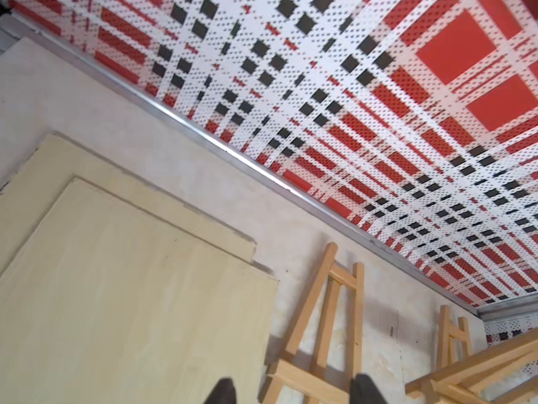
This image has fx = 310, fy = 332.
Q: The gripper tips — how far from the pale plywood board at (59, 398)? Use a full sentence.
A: Distance from the claw tips to the pale plywood board at (59, 398) is estimated at 12.7 inches.
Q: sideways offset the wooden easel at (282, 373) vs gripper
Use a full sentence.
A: The left/right gap between the gripper fingers and the wooden easel at (282, 373) measures 0.5 inches to the left.
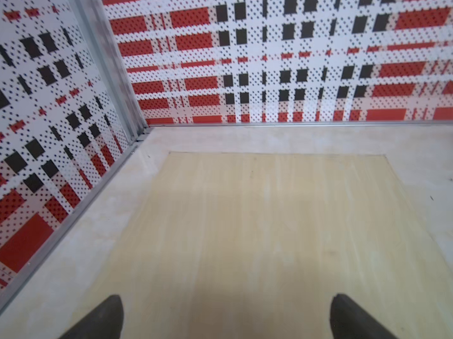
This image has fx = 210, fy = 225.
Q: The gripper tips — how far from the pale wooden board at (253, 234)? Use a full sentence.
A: Distance from the claw tips to the pale wooden board at (253, 234) is estimated at 5.5 inches.
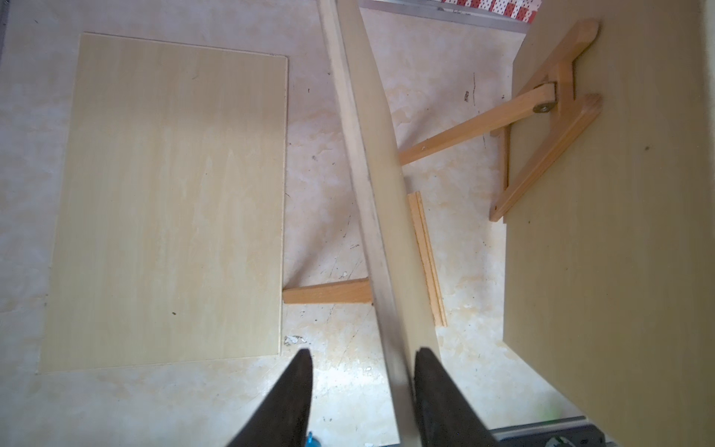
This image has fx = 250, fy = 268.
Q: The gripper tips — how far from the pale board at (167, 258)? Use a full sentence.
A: Distance from the claw tips to the pale board at (167, 258) is estimated at 15.0 inches.
